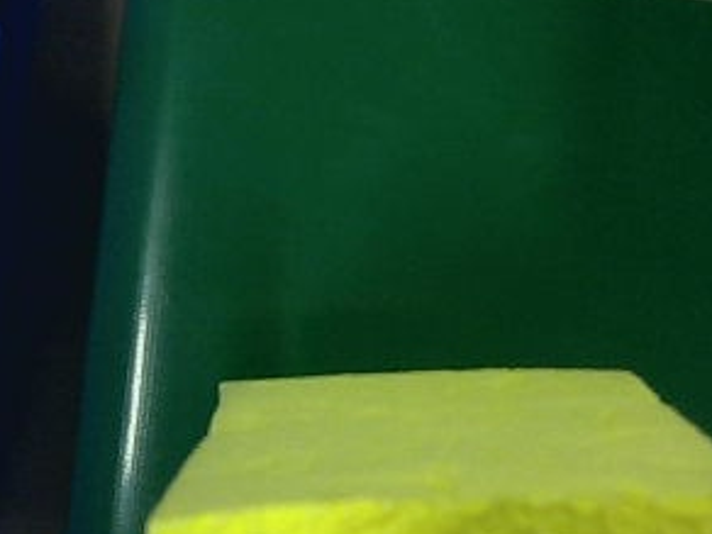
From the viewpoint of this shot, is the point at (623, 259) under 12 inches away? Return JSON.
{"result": true}
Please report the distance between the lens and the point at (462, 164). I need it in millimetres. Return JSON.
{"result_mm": 202}
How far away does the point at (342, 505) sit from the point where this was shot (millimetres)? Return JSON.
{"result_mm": 118}
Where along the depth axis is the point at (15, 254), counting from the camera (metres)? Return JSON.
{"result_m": 0.261}
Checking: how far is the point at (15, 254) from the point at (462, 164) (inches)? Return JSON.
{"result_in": 4.5}
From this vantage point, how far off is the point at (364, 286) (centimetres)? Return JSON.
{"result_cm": 20.1}
